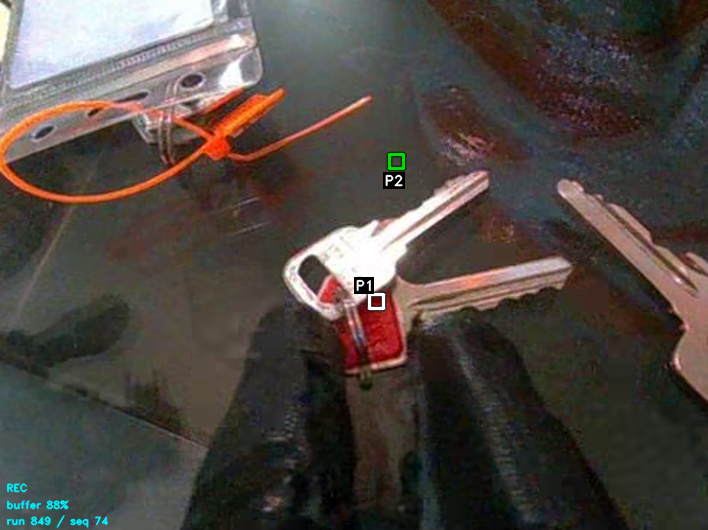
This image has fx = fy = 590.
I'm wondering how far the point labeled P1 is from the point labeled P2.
4.0 centimetres.

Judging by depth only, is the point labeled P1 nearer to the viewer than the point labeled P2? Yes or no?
Yes.

